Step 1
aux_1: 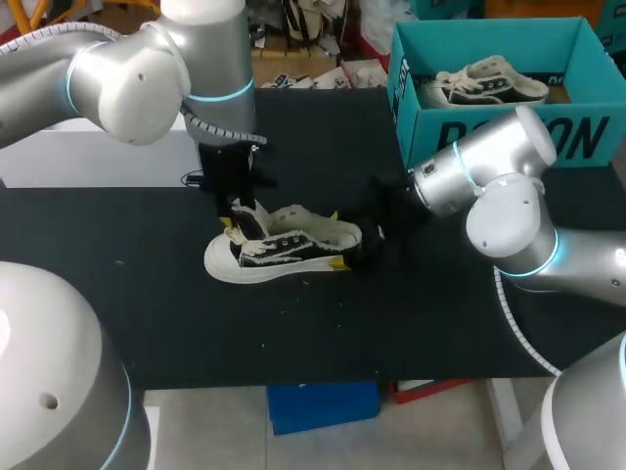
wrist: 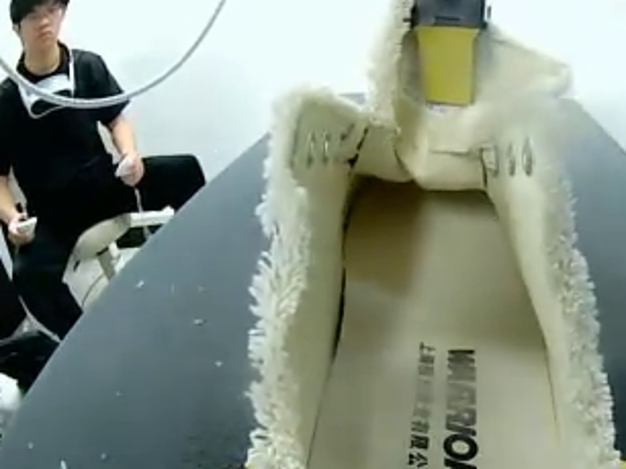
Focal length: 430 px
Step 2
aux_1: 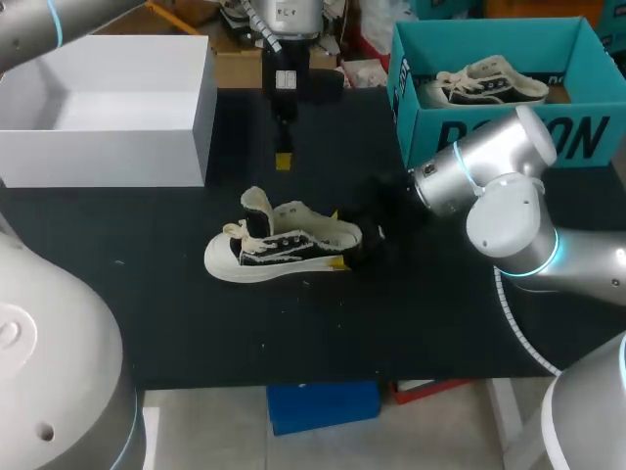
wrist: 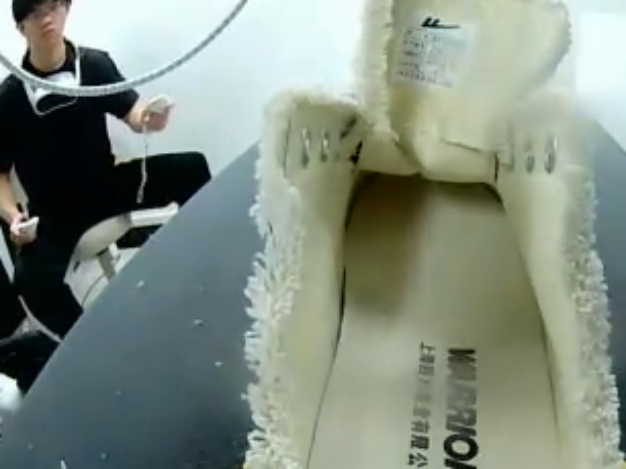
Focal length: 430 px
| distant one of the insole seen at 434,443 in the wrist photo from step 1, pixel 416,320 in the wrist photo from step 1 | Pixel 416,320 in the wrist photo from step 1. |
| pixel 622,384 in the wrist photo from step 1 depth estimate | 122 millimetres. |
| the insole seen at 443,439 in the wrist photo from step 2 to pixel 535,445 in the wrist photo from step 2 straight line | 23 millimetres. |
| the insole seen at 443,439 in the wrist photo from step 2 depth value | 95 millimetres. |
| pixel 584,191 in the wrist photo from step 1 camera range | 265 millimetres. |
